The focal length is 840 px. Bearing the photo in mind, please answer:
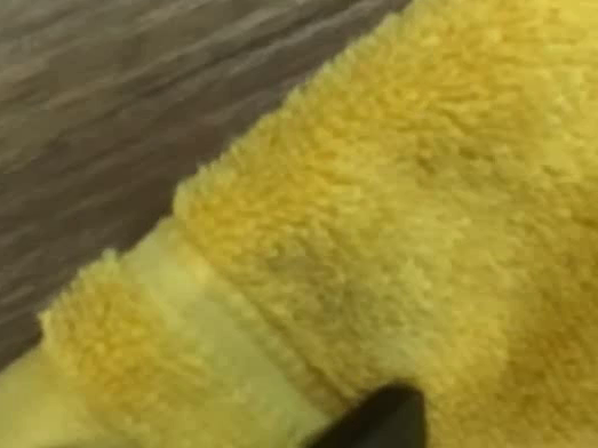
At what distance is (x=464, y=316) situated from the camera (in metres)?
0.13

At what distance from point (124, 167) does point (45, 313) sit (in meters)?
0.03

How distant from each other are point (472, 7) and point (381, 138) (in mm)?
24

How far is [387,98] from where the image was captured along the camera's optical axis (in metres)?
0.13

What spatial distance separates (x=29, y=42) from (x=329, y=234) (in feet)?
0.17

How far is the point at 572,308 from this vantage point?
131mm

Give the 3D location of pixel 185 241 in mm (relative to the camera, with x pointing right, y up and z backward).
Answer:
(-16, -3, -132)

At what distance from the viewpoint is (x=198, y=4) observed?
133 mm

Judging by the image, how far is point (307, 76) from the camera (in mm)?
136

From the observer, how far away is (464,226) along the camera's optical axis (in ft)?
0.42

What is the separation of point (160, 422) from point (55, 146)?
0.04m

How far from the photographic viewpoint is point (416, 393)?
13.2cm

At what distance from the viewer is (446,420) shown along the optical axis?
13.7 centimetres

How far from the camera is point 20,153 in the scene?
135 mm

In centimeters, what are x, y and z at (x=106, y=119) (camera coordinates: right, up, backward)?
(-2.8, 1.5, -13.5)

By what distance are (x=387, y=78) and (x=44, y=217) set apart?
5.6 centimetres

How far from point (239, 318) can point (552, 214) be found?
51mm

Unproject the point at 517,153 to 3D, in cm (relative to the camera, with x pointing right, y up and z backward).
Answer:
(3.3, 1.1, -12.5)
